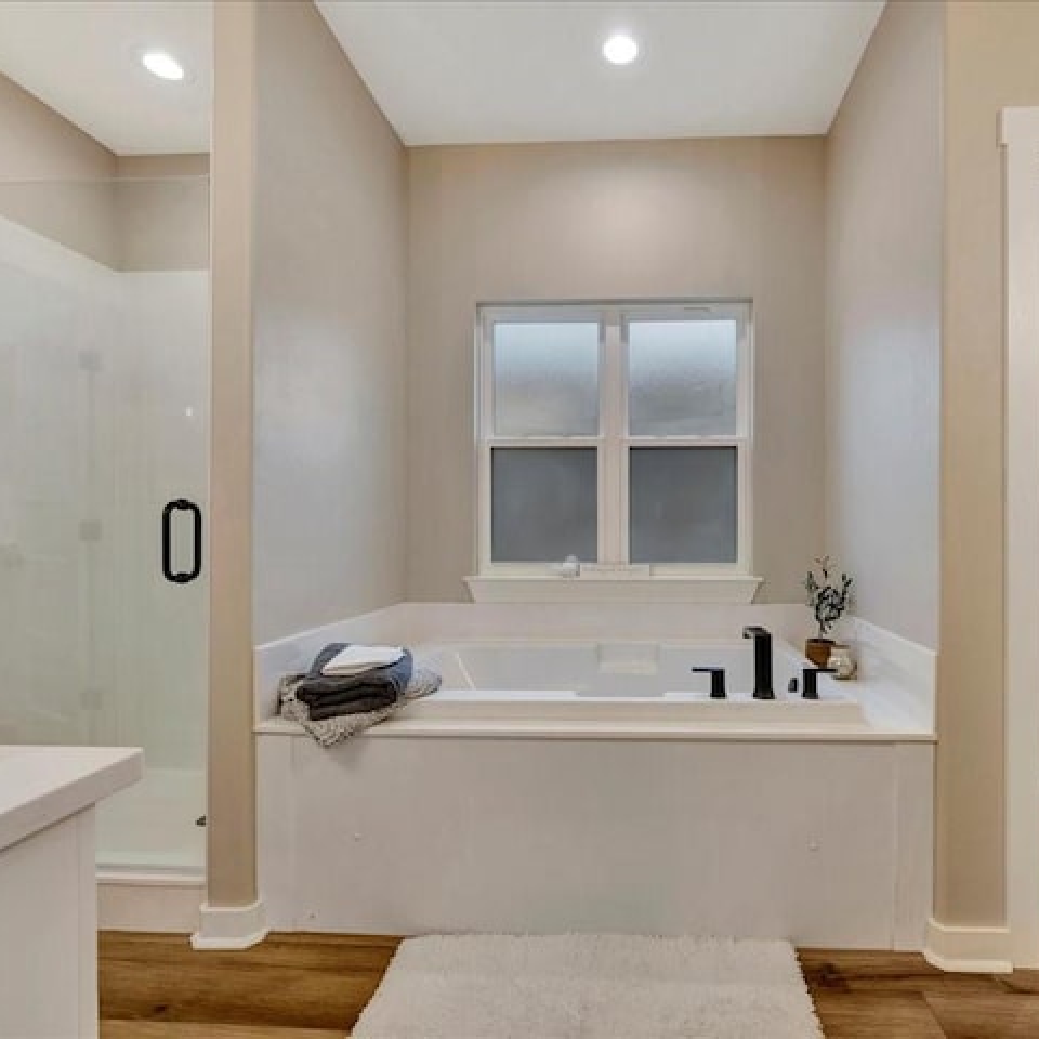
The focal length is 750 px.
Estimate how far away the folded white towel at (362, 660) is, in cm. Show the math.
Edge pixels: (320, 671), (404, 651)
True size ≈ 24.6 cm
Size in pixels = √((404 − 320)² + (671 − 651)²) = 86 px
Distance from the camera = focal length × true size / size in pixels = 750 × 24.6 / 86 = 214.5 cm
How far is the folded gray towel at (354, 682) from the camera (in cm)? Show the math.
Edge pixels: (295, 689), (414, 667)
True size ≈ 33.0 cm
Size in pixels = √((414 − 295)² + (689 − 667)²) = 121 px
Distance from the camera = focal length × true size / size in pixels = 750 × 33.0 / 121 = 204.5 cm
